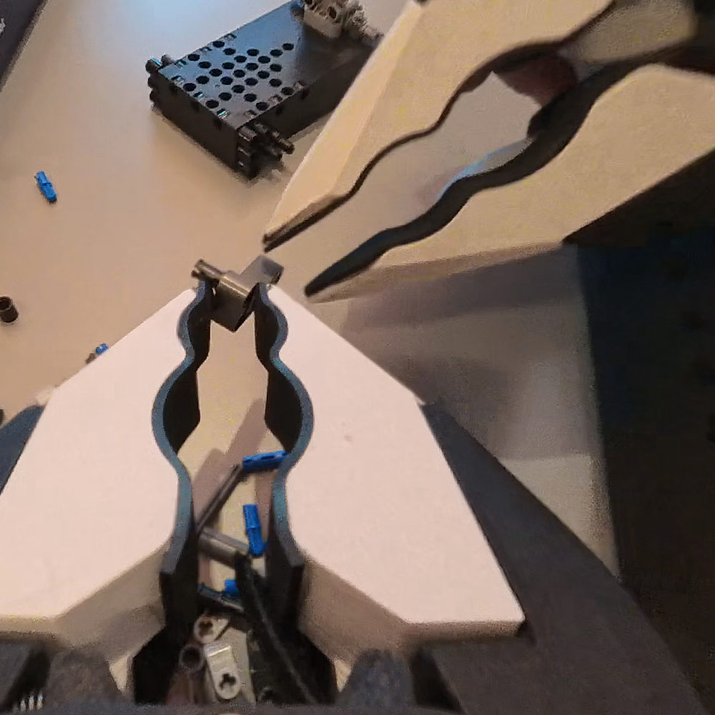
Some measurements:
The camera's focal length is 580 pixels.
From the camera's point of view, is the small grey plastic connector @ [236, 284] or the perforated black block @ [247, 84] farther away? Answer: the perforated black block
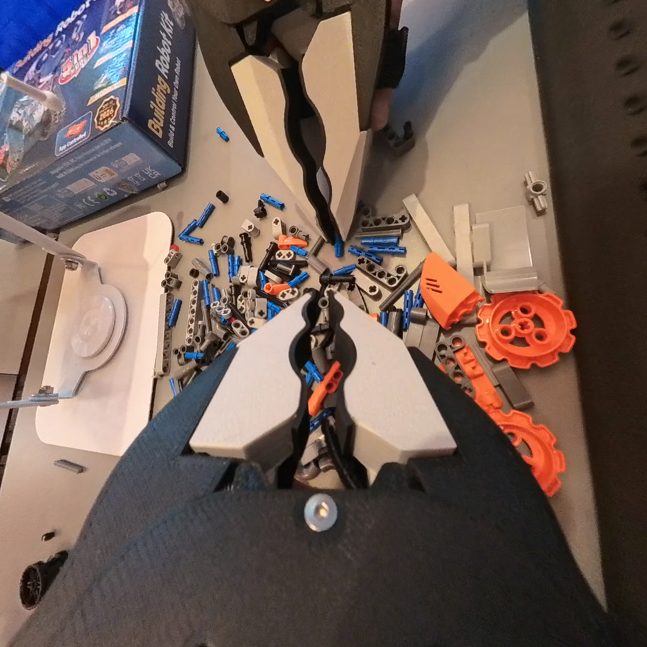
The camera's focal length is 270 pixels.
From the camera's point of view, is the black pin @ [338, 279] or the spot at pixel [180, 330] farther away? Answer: the spot at pixel [180, 330]
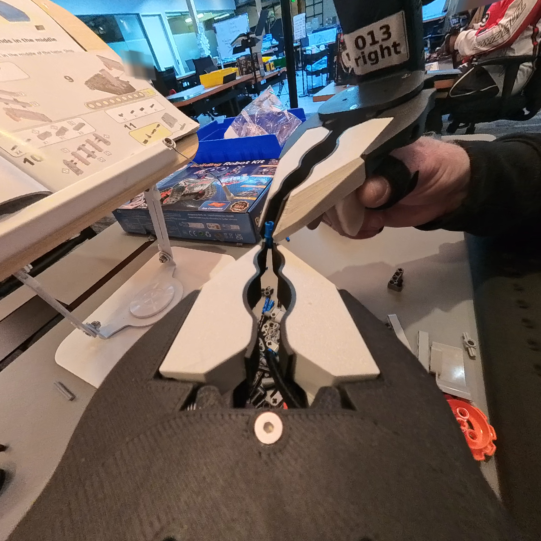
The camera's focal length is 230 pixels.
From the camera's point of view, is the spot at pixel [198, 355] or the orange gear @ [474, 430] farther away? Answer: the orange gear @ [474, 430]
